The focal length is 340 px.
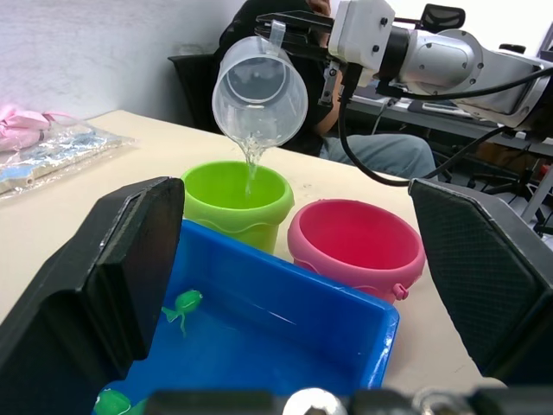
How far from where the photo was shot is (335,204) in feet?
1.05

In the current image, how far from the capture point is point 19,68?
62.1 centimetres

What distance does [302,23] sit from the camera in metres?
0.29

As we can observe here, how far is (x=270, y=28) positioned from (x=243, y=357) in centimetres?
28.2

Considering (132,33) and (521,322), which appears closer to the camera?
(521,322)

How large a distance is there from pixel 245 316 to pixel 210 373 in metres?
0.05

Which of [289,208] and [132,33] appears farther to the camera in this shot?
[132,33]

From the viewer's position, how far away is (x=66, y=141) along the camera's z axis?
0.59m

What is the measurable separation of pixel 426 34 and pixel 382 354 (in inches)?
10.44

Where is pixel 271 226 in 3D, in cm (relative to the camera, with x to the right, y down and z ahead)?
(-0.5, 1.9, 30.1)

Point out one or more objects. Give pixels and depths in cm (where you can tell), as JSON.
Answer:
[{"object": "green bucket", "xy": [234, 202]}, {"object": "cup", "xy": [258, 94], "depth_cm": 34.6}]

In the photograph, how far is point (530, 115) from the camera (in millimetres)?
302

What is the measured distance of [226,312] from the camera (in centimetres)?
28.9

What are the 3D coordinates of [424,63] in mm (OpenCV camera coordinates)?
(129, -124, 294)

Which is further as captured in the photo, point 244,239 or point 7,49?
point 7,49

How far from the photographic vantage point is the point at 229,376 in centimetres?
24.6

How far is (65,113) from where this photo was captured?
2.321ft

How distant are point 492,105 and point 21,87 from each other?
2.513 feet
